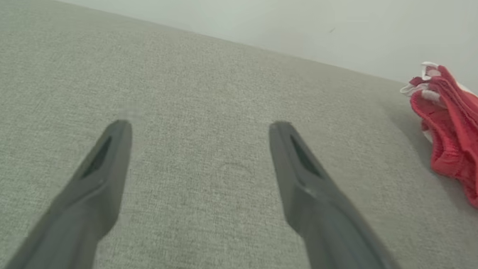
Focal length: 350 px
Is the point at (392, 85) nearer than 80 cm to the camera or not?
Yep
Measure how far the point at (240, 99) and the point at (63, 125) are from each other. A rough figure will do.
Roughly 15 cm
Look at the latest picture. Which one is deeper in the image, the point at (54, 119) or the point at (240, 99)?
The point at (240, 99)
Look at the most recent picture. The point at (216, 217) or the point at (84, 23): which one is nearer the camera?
The point at (216, 217)
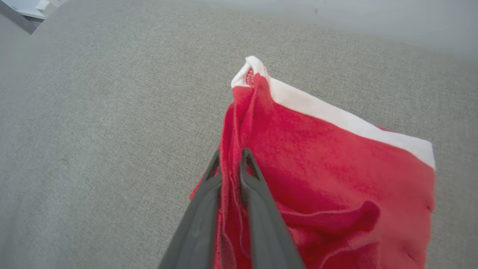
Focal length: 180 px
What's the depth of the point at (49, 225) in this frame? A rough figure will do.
Roughly 19 cm
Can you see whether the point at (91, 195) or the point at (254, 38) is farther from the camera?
The point at (254, 38)
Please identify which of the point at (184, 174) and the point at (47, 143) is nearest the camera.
The point at (184, 174)
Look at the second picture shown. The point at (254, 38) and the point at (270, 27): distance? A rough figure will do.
Roughly 3 cm
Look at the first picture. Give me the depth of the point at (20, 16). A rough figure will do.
Roughly 33 cm
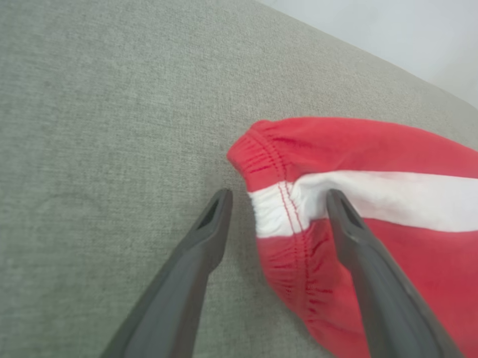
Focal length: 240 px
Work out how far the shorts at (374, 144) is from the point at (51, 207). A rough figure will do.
Roughly 15 cm
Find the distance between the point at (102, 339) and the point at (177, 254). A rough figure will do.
Roughly 5 cm
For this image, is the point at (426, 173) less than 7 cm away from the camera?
Nope
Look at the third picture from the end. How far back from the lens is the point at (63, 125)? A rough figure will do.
Roughly 22 cm
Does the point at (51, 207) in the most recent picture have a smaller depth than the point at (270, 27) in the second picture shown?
Yep
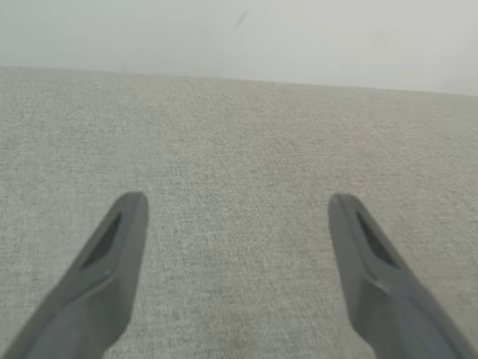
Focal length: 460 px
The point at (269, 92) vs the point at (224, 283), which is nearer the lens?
The point at (224, 283)
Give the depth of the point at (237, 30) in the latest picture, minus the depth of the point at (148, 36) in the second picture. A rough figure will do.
26 cm
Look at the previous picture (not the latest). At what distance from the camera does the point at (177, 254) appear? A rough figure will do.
Roughly 8 cm
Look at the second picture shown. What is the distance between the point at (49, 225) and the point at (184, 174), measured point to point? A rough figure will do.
Roughly 17 cm
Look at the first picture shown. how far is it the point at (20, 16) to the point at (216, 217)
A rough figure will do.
Roughly 31 cm
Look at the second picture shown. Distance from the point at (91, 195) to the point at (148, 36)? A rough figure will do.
Roughly 22 cm
